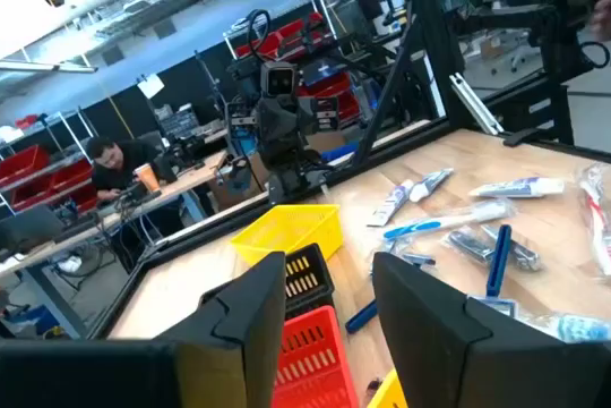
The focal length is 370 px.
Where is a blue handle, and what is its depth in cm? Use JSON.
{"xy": [356, 322], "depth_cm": 35.2}
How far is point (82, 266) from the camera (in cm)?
381.6
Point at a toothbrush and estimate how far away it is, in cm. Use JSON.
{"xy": [490, 210], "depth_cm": 41.7}
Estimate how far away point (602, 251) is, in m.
0.30
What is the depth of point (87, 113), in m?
3.90
